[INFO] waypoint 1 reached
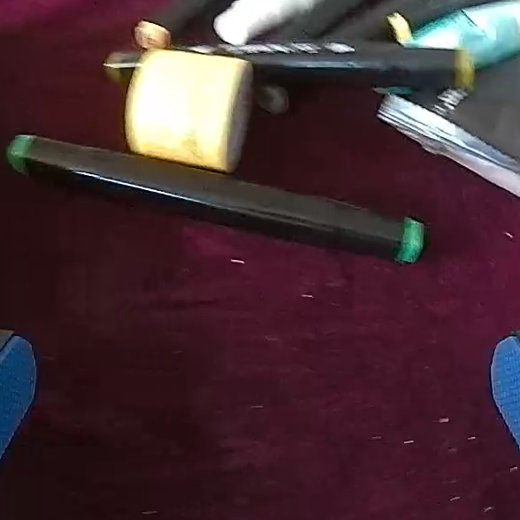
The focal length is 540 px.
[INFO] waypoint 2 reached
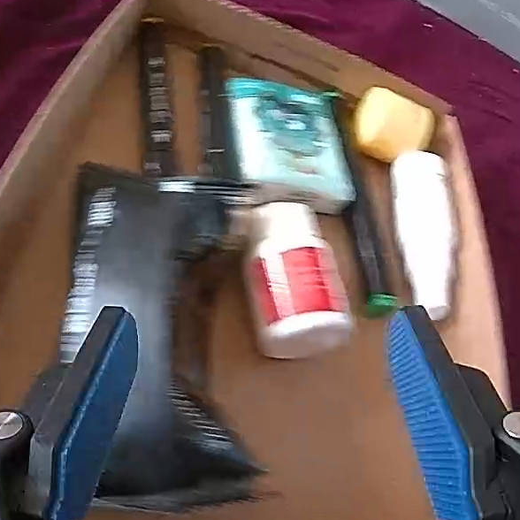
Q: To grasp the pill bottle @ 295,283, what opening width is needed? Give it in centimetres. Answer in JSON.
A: {"answer_cm": 3.4}
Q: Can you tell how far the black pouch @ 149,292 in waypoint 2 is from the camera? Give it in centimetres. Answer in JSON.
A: {"answer_cm": 15.5}
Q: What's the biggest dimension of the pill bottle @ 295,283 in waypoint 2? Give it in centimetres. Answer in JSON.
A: {"answer_cm": 6.1}
